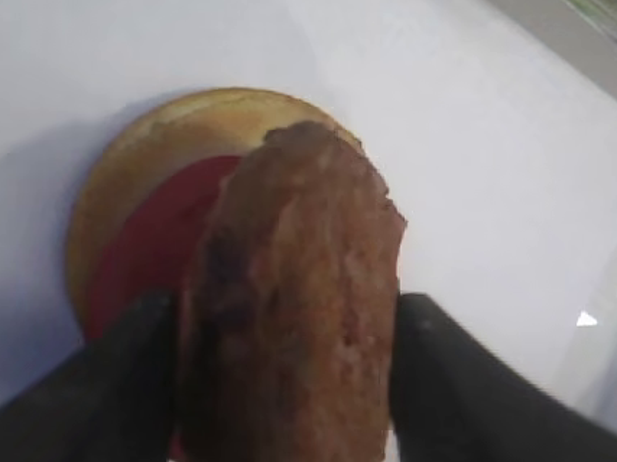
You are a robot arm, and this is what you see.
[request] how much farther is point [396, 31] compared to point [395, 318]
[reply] Looks like 109 mm.
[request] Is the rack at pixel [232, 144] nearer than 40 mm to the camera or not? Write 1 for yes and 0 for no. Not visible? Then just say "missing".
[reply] missing
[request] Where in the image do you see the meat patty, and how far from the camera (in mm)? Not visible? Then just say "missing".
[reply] [288, 387], 104 mm
